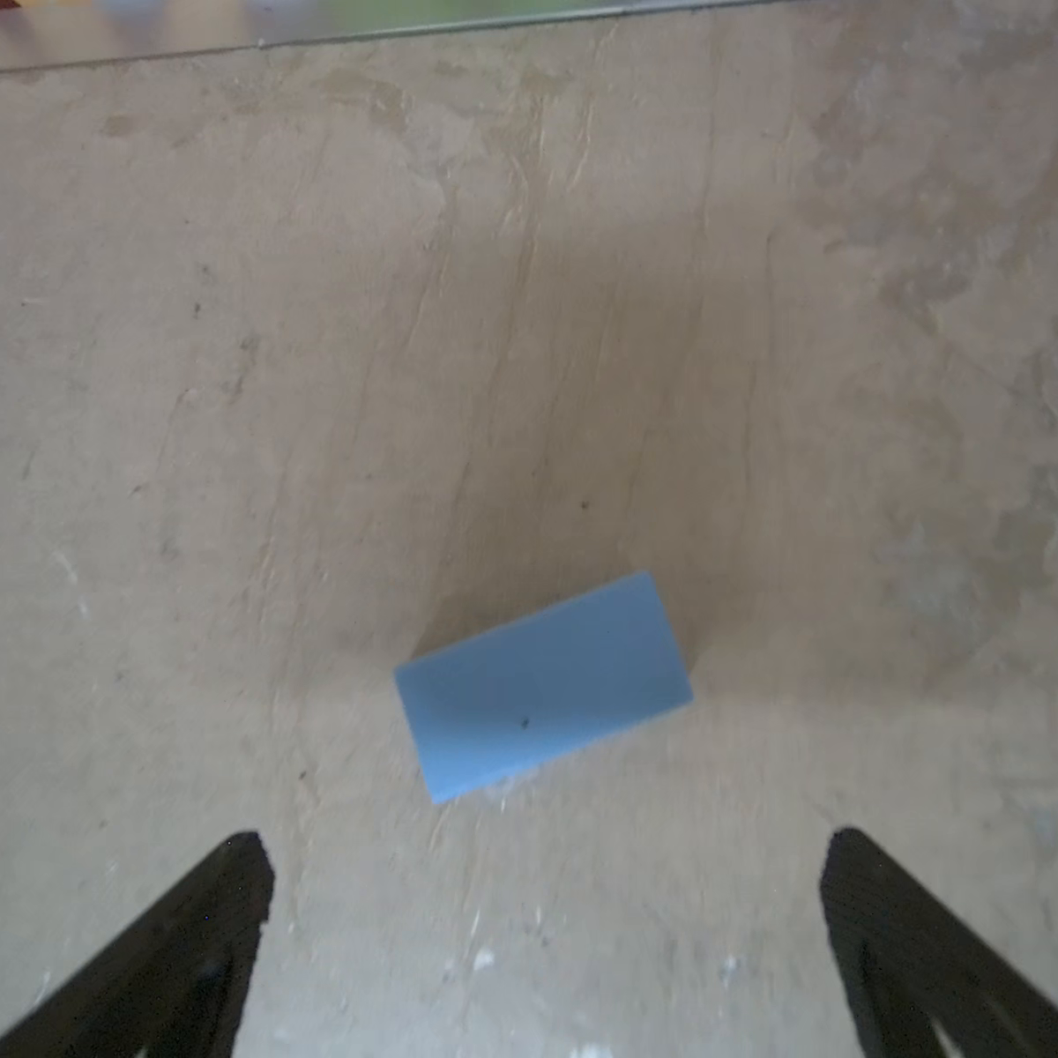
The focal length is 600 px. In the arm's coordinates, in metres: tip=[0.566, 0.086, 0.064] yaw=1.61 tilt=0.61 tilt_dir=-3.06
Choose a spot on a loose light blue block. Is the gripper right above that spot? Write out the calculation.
Loose light blue block: pixel (544, 687)
Going straight down, the gripper lands at: (547, 786)
Gap right in the picture ≈ 0.000 m
Gap up in the picture ≈ 0.023 m
Picture right, in the arm's axes = (cos(yaw), sin(yaw)) = (cos(1.61), sin(1.61)) = (-0.039, 0.999)
Picture up, in the arm's axes = (-sin(yaw), cos(yaw)) = (-0.999, -0.039)
Move = gap right * picture right + gap up * picture up = 0.000 * (-0.039, 0.999) + 0.023 * (-0.999, -0.039) = (-0.023, -0.001) m
Target = tip + move = (0.566, 0.086) + (-0.023, -0.001) = (0.543, 0.085) m
Distance to move = sqrt((-0.023)^2 + (-0.001)^2) = 0.023 m
Lined up (within 0.02 m)? 0.023 >= 0.02, so no
